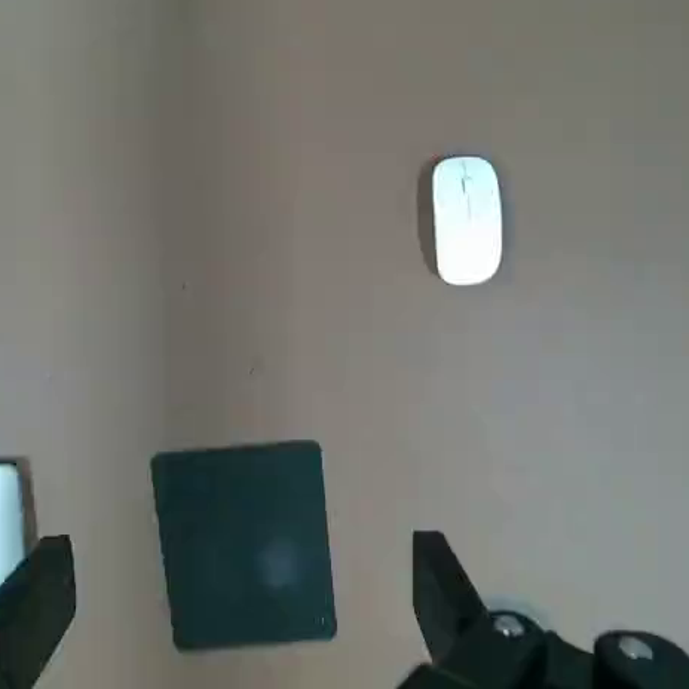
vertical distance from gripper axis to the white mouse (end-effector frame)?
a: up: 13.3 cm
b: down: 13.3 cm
a

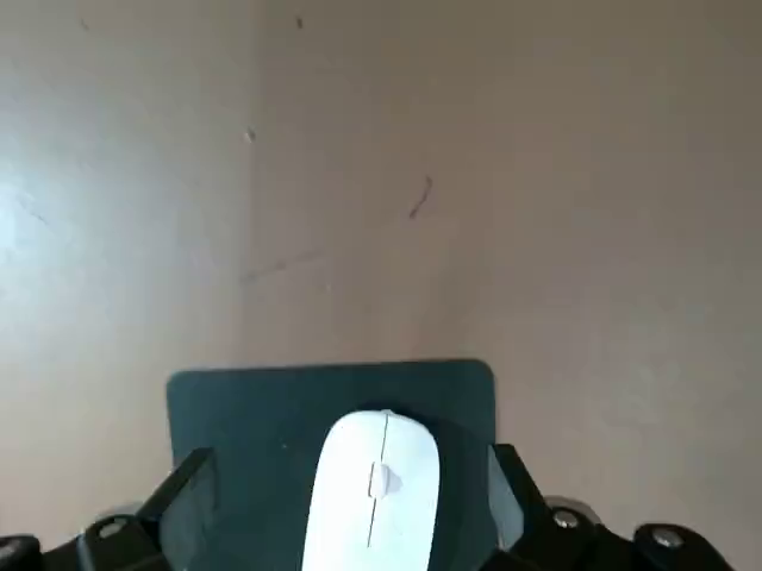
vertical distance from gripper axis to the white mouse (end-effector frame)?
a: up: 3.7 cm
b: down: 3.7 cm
b

